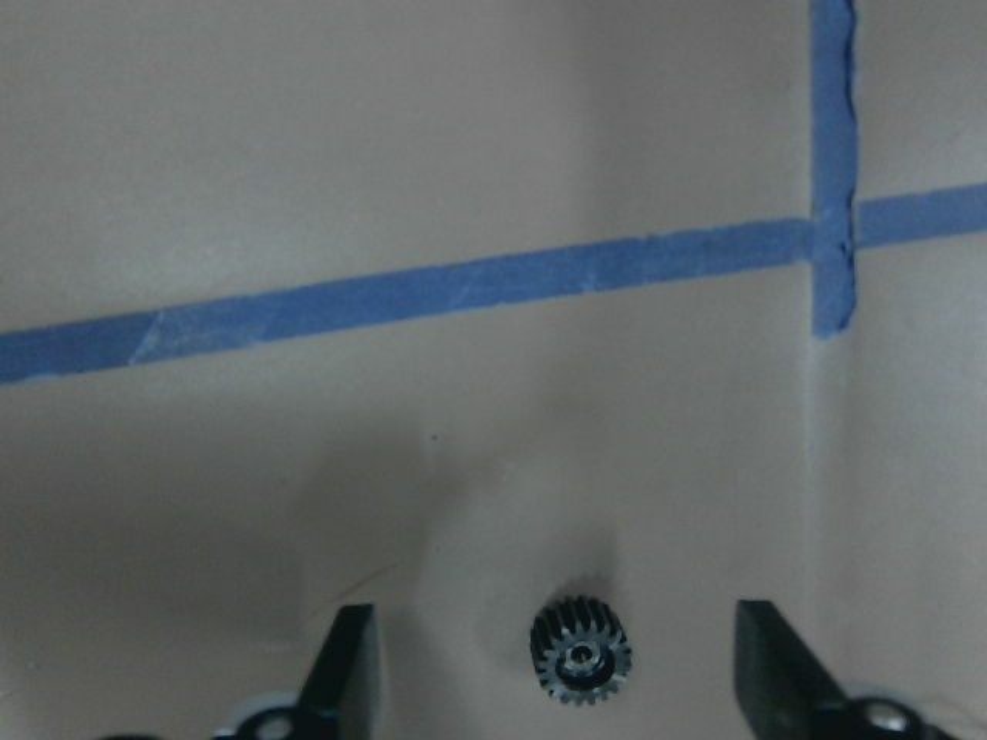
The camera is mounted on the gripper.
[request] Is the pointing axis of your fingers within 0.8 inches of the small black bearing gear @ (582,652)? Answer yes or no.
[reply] Yes
